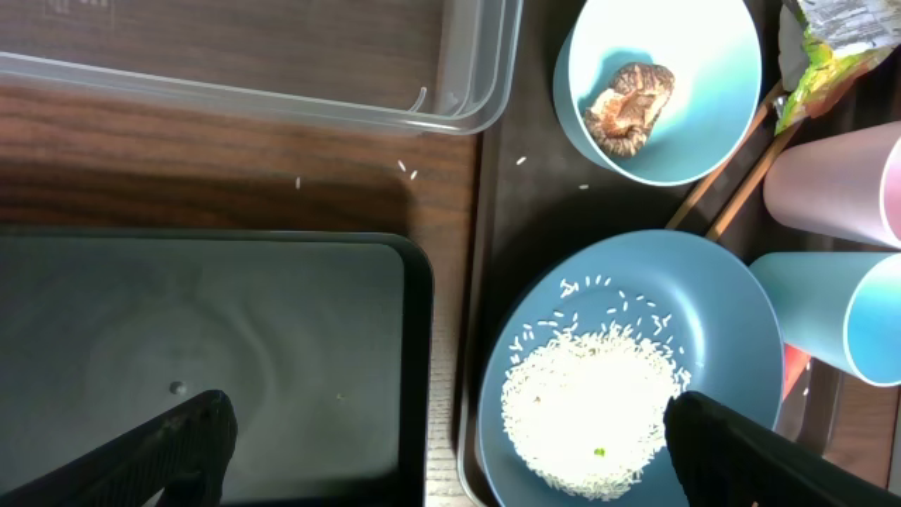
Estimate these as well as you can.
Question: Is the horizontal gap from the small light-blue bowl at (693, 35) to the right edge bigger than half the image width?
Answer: No.

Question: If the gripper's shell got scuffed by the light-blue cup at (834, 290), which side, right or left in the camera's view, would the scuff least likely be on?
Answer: Left.

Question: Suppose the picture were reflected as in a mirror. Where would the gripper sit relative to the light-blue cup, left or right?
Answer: Right.

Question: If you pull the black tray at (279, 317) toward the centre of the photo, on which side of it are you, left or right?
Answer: Right.

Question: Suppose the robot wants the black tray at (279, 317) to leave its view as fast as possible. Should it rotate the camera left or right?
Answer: Right.

